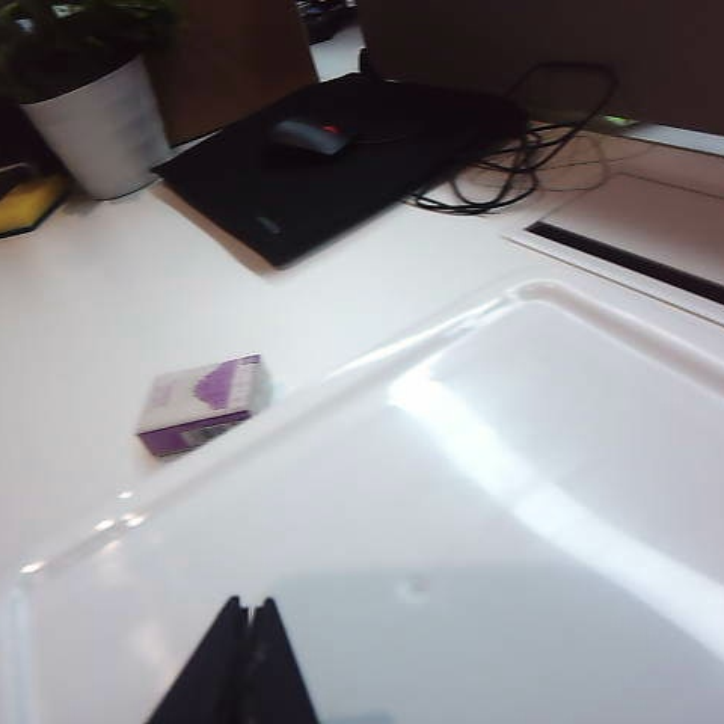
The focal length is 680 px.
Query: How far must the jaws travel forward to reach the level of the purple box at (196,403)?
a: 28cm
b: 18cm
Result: a
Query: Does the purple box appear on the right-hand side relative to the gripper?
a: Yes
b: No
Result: b
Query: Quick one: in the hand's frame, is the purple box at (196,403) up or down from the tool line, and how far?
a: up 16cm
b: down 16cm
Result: b
